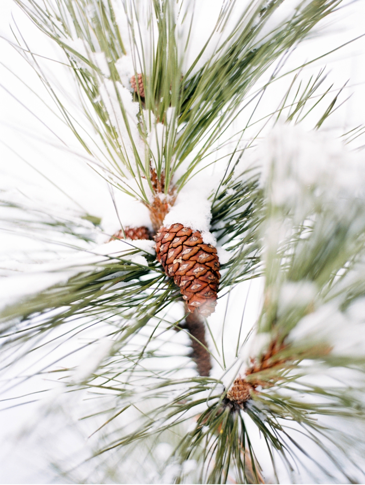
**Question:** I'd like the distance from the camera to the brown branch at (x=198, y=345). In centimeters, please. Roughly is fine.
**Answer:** Roughly 30 centimeters from the viewpoint.

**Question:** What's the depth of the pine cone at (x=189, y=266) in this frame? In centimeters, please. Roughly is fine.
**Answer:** Roughly 23 centimeters.

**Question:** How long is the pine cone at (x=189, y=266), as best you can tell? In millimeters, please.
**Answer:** close to 66 millimeters

